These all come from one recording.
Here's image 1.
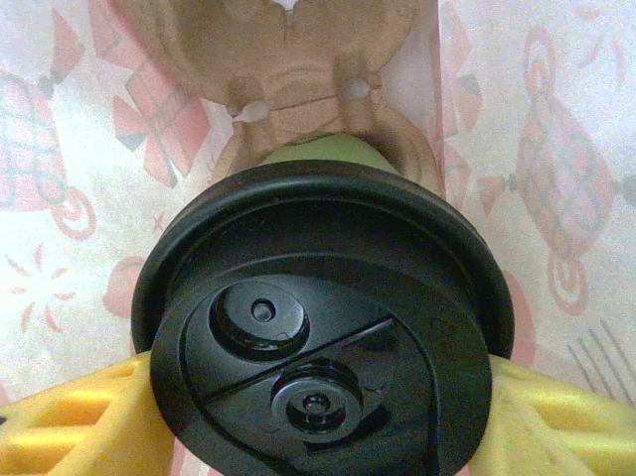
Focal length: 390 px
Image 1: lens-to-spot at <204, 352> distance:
3 inches
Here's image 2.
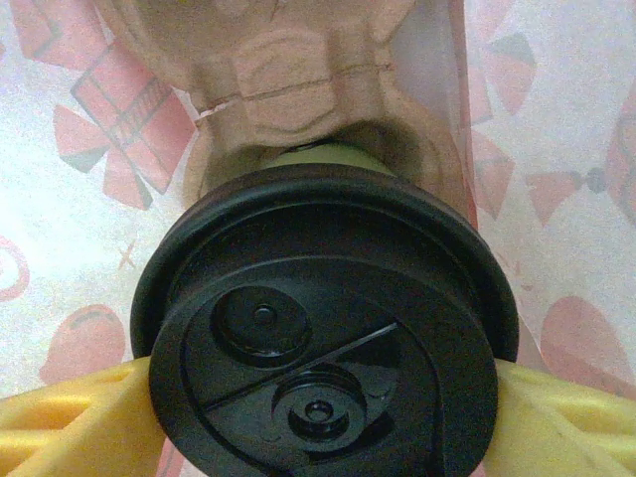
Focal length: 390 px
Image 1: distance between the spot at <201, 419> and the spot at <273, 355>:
1 inch
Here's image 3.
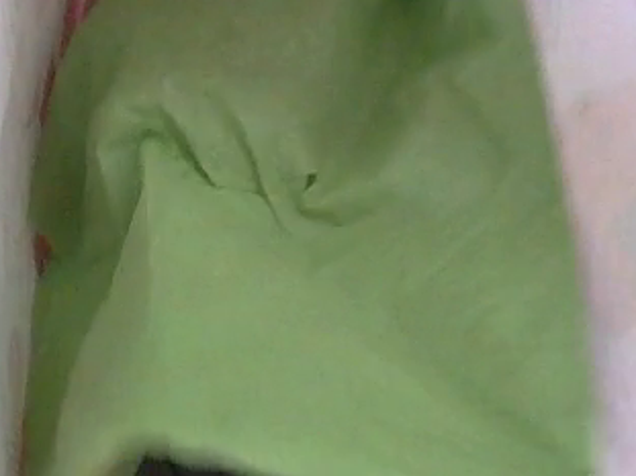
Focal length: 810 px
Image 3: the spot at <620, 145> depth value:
7 inches
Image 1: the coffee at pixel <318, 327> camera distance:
3 inches
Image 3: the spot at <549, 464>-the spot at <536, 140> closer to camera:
the spot at <549, 464>
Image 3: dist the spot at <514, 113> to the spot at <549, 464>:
3 inches
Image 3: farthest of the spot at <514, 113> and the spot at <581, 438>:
the spot at <514, 113>
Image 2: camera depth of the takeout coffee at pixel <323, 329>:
3 inches
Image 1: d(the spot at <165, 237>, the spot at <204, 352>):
1 inch
